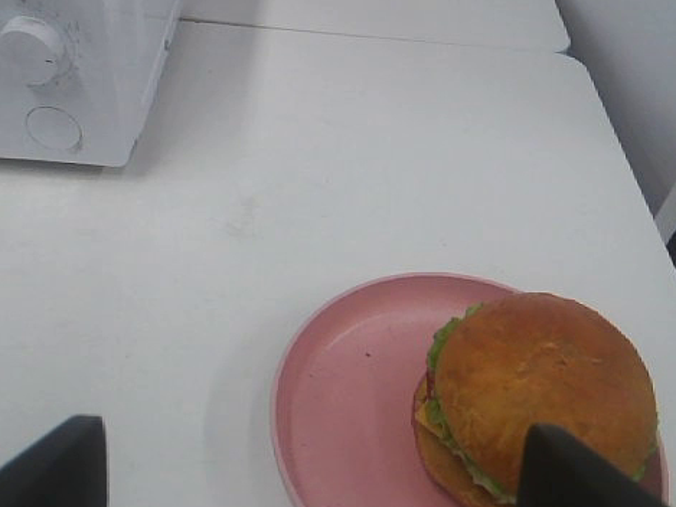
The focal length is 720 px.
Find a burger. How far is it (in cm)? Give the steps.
Position in the image: (538, 393)
Edge pixels: (417, 442), (643, 361)
Apparent size = √((643 - 417)² + (442 - 361)²) = 240 px
Physical size ≈ 11.2 cm
Distance = focal length · physical size / apparent size = 720 · 11.2 / 240 = 33.6 cm
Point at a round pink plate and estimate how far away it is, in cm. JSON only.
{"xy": [350, 398], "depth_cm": 40.4}
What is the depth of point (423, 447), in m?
0.36
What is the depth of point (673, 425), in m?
0.42
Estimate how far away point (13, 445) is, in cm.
37.9
